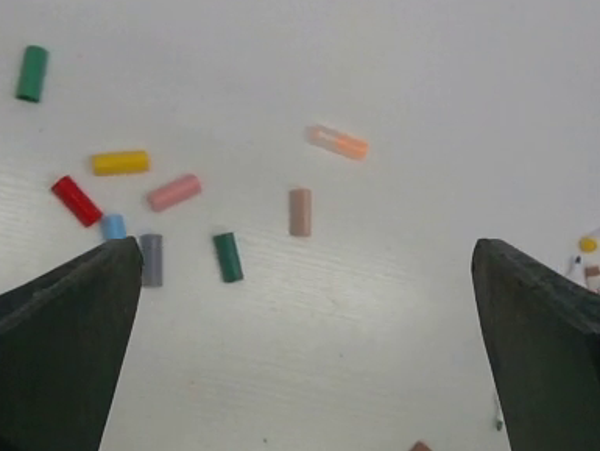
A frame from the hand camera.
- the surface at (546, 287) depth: 106mm.
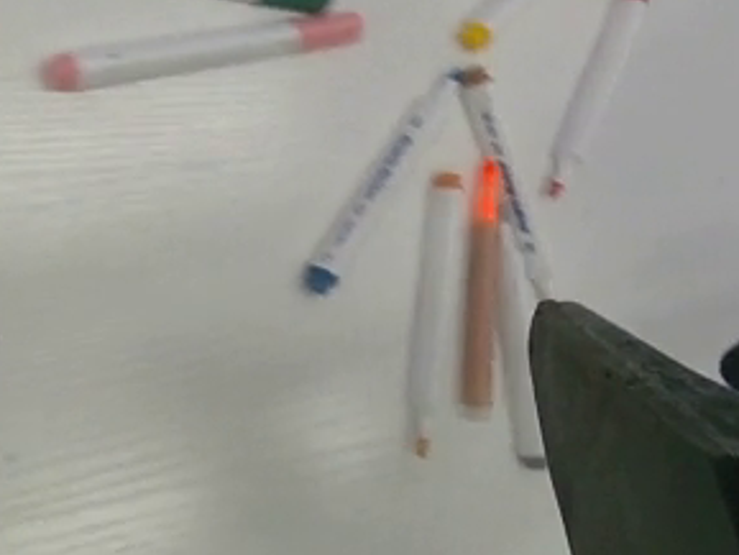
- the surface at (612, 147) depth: 464mm.
